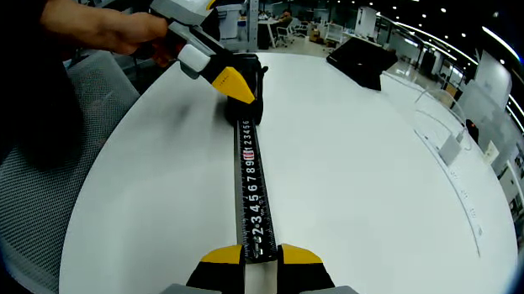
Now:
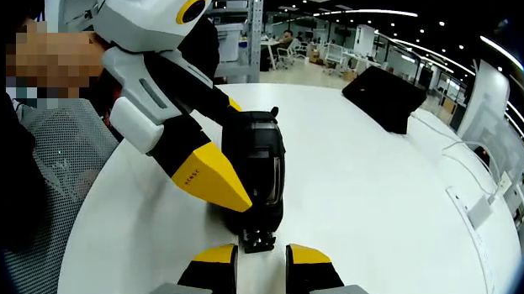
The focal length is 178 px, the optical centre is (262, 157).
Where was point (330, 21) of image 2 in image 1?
[331, 1]
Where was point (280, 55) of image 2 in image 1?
[280, 34]
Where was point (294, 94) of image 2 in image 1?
[283, 59]
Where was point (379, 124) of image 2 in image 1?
[356, 82]
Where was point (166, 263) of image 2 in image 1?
[181, 147]
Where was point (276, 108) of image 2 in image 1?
[266, 67]
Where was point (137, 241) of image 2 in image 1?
[160, 140]
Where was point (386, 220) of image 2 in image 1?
[346, 132]
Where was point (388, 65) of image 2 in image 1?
[389, 46]
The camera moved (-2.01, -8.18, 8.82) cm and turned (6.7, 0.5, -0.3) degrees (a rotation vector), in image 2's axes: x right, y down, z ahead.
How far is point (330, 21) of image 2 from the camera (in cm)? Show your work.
Match in image 1: (331, 1)
Lens distortion: too large to triangulate
Estimated depth ≈ 424.3 cm
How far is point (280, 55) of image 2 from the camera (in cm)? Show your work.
Match in image 1: (280, 34)
Lens distortion: too large to triangulate
Estimated depth ≈ 364.6 cm
